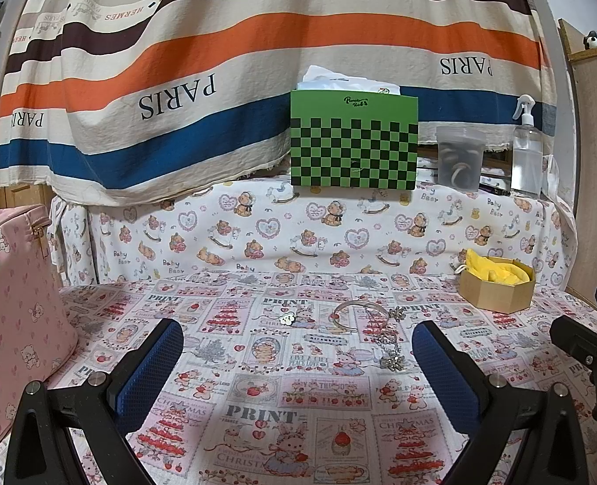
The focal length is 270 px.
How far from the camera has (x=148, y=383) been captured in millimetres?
71

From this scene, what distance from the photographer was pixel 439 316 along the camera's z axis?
0.955ft

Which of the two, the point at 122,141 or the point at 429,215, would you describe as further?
the point at 429,215

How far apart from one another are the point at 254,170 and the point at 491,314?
407 millimetres

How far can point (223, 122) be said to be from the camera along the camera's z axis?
13.79 inches

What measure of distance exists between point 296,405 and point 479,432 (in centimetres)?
16.5

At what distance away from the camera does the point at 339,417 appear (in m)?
0.170

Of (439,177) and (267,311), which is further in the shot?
(439,177)

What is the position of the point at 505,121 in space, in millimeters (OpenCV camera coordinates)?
(415, -242, 380)

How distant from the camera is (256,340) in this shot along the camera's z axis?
260 mm

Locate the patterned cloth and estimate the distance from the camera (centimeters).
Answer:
(297, 389), 19.7 centimeters

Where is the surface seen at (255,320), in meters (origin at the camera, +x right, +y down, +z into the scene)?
(-0.048, 0.087, 0.290)

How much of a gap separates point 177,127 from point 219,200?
0.131 m

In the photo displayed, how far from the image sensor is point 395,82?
0.395 metres

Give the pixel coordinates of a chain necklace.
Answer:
[387,338]

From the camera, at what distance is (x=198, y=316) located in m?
0.301

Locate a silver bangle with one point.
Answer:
[352, 316]

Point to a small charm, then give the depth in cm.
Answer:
(286, 320), 29.3 cm

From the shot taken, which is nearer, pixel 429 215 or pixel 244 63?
pixel 244 63

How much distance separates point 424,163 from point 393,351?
36.8 centimetres

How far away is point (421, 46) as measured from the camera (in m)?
0.358
